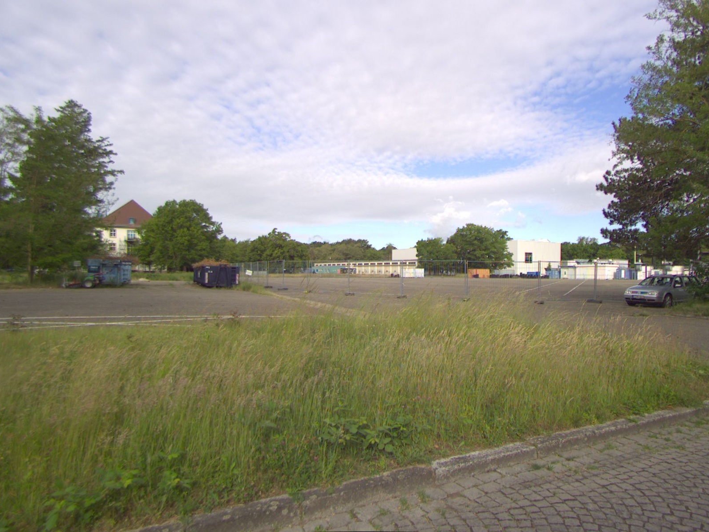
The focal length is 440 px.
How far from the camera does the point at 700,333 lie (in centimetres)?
1060

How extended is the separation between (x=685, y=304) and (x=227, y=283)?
2691 centimetres

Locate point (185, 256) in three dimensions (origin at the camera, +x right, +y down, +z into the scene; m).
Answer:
(-28.66, -1.59, 75.08)

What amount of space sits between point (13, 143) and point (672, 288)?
120ft

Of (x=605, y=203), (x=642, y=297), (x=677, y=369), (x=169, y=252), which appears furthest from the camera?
(x=169, y=252)

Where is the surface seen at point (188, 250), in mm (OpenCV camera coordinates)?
(-28273, -2571, 75577)

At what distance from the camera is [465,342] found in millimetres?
5394

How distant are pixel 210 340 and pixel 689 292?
19.8m

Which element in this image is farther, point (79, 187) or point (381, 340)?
point (79, 187)

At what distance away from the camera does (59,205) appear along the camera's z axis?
24.2 meters

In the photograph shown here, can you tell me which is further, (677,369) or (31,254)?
(31,254)

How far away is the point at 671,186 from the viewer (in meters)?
21.3

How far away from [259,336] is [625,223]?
76.7ft

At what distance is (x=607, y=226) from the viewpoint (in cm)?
2415

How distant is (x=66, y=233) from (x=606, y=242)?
109ft

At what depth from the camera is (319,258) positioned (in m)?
27.4

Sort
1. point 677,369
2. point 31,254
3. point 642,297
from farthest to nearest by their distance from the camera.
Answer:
point 31,254 → point 642,297 → point 677,369

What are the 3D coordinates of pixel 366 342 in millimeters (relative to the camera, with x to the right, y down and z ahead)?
(181, 1083, 6416)

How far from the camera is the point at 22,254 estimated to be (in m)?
28.3

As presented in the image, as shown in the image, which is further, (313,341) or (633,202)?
(633,202)

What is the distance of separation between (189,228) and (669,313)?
71.3m

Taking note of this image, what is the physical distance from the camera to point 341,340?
254 inches

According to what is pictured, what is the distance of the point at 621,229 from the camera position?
23.6 metres
